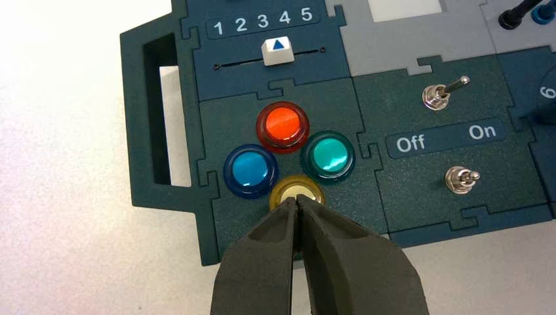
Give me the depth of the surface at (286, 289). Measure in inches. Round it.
3 in
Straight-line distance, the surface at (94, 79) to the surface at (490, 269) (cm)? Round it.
40 cm
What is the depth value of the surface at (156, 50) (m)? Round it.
0.19 m
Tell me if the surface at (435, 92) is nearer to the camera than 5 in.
no
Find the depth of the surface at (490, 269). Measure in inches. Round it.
10 in
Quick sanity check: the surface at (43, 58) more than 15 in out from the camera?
no
